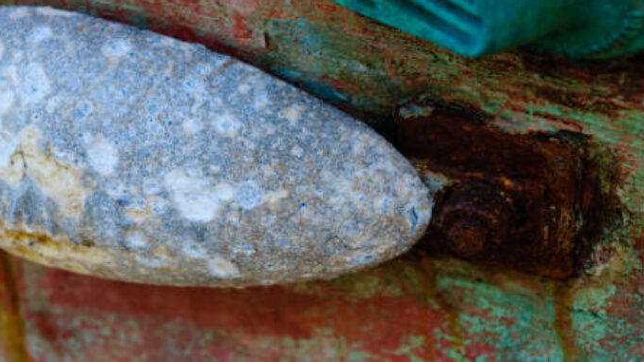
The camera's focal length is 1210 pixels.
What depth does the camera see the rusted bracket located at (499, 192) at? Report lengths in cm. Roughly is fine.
The depth of the rusted bracket located at (499, 192) is 49 cm.

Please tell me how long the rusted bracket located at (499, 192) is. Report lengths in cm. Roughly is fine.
The true length of the rusted bracket located at (499, 192), not its pixel size, is 9 cm.

